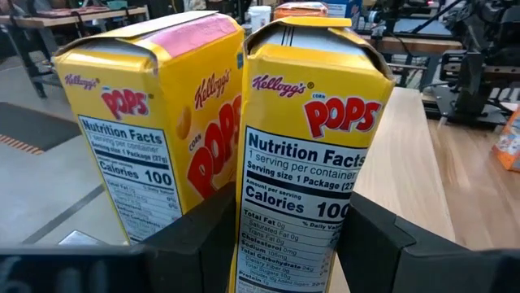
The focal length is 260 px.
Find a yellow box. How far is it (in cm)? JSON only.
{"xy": [318, 81], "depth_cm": 6.5}
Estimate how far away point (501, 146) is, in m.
0.49
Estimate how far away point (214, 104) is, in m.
0.11
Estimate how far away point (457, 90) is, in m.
0.68
